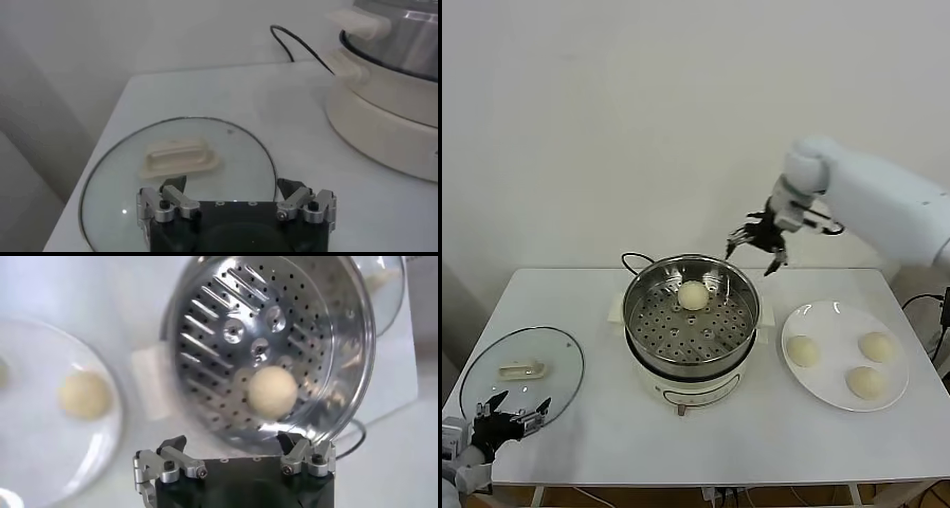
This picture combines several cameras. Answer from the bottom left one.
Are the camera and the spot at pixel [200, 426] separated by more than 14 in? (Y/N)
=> N.
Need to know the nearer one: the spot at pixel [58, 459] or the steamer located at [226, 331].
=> The steamer located at [226, 331].
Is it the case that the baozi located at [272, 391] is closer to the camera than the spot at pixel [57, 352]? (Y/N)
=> Y.
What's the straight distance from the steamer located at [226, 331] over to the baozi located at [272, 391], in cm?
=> Approximately 10.8 cm.
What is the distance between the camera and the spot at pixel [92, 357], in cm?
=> Approximately 39.2 cm.
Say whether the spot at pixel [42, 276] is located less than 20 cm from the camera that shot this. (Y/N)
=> N.
